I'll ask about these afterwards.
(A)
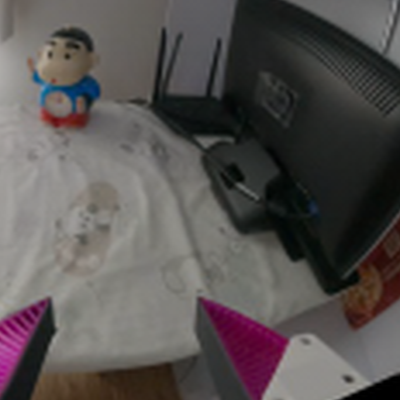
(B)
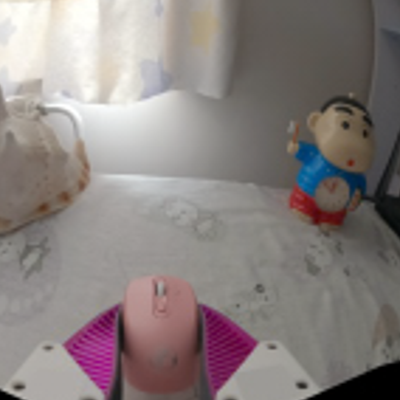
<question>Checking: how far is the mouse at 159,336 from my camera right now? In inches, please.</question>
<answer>4.2 inches</answer>
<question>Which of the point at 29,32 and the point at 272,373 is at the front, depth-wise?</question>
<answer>the point at 272,373</answer>
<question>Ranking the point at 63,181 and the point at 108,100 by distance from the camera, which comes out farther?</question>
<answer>the point at 108,100</answer>
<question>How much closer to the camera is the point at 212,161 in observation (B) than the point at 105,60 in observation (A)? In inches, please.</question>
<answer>6.3 inches</answer>
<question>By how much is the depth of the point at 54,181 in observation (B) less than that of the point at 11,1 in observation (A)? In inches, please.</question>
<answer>9.4 inches</answer>
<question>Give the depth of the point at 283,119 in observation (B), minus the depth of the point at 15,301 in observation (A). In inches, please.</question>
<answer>12.6 inches</answer>
